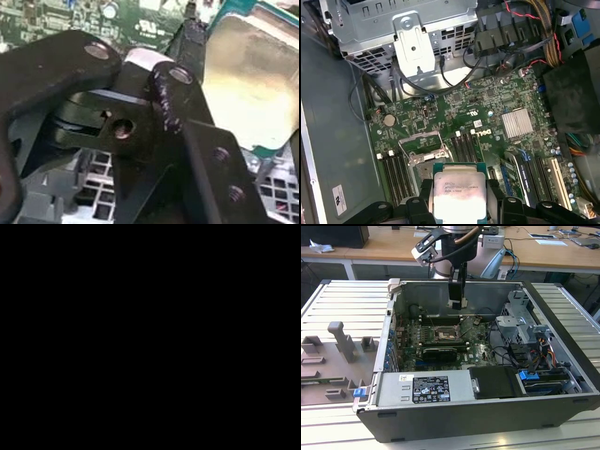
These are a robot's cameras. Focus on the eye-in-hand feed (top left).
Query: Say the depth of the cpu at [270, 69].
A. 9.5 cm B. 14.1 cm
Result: B
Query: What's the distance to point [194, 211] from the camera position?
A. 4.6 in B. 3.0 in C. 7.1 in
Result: B
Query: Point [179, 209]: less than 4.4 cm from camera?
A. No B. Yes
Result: A
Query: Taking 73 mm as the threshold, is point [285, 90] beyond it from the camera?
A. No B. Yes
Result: B
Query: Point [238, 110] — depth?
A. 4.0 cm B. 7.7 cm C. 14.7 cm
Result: C
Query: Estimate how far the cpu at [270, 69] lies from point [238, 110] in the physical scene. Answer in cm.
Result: 1.7 cm
